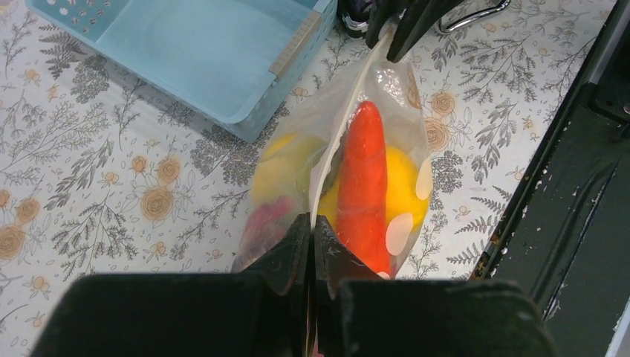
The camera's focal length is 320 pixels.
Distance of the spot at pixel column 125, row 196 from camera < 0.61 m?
yes
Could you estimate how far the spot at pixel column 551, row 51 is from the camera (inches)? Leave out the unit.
14.9
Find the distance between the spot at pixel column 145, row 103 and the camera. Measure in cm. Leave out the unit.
40.1
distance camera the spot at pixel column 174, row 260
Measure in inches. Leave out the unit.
13.9
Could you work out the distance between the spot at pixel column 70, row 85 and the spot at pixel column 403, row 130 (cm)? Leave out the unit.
44.4
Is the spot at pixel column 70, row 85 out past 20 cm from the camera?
yes
